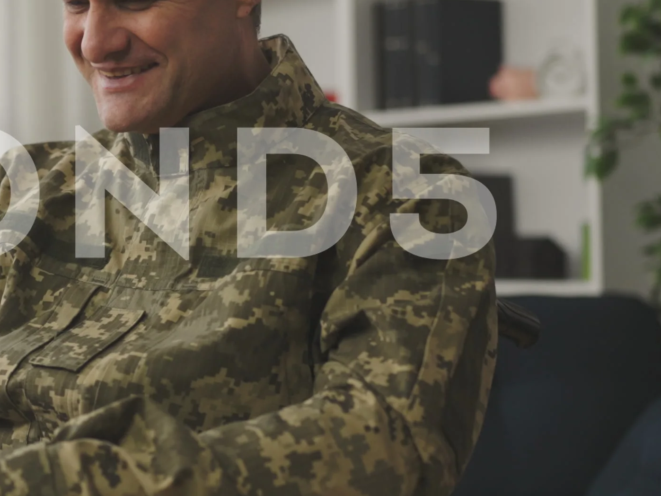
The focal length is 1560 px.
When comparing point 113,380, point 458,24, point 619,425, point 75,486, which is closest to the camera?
point 75,486

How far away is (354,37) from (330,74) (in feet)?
1.60

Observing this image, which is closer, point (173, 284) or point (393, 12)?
point (173, 284)

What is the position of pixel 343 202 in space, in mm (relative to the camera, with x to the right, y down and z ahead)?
(11, -41, 1418)

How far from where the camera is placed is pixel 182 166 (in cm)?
154

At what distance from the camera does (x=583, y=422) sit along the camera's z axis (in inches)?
109

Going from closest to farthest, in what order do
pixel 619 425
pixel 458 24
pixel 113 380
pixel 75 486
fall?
pixel 75 486, pixel 113 380, pixel 619 425, pixel 458 24

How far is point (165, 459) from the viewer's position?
3.87 ft

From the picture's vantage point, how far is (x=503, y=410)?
2781mm

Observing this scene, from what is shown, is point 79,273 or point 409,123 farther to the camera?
point 409,123

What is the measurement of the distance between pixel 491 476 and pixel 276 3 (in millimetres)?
1858

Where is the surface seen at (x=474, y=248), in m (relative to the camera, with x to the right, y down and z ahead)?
(0.12, 0.00, 1.35)

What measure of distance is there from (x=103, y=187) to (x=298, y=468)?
0.48 metres

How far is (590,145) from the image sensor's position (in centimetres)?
303

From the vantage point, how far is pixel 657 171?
3.28 meters

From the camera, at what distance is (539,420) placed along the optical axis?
9.05 feet

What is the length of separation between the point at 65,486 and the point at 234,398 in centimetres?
26

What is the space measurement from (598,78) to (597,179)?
273mm

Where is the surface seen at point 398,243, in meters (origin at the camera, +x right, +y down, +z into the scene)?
(0.06, 0.00, 1.34)

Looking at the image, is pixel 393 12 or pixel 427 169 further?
pixel 393 12

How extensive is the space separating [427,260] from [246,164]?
0.26 meters

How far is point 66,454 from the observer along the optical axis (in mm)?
1171

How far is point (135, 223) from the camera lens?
60.5 inches
